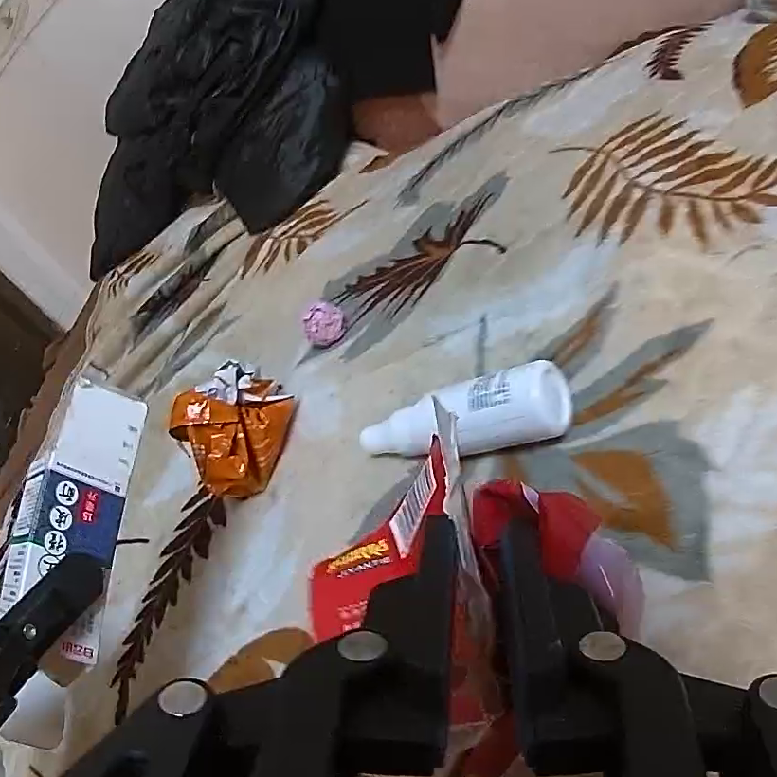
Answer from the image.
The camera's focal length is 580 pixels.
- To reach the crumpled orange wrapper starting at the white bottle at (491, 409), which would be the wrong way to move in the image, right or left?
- right
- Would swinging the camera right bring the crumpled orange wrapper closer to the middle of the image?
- no
